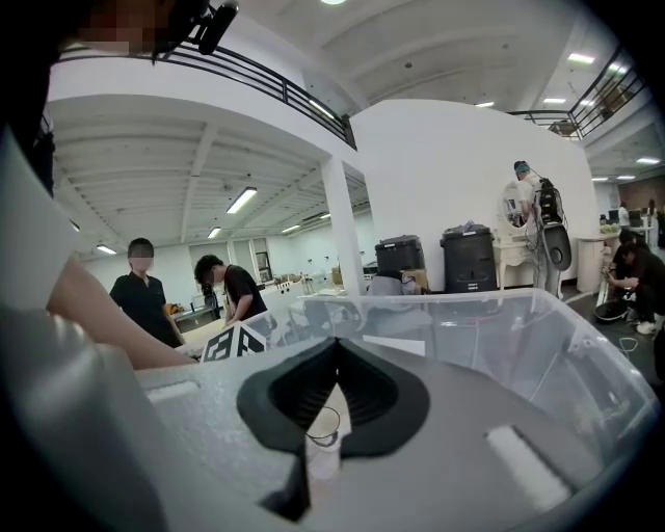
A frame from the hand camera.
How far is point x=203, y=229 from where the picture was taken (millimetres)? 3758 mm
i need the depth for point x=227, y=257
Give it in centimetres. 470.4 cm
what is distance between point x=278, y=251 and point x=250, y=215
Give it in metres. 1.484 m
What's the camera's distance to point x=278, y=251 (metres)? 5.022 m
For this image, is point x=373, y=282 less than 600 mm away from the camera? nope
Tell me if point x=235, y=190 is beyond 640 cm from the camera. nope
